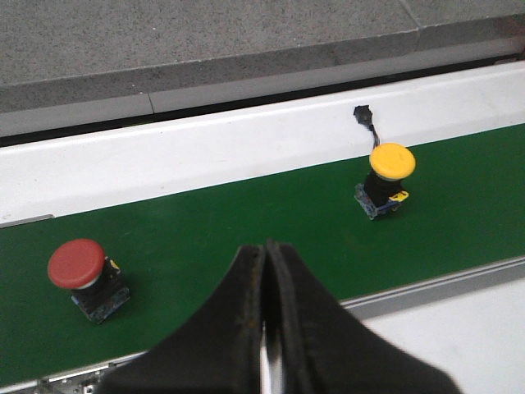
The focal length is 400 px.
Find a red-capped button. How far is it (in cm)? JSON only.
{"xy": [75, 266], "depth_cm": 27.9}
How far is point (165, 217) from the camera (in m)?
0.394
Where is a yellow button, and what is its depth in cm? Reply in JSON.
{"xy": [392, 162], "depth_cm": 34.7}
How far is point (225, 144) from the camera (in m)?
0.545
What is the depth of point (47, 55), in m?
0.505
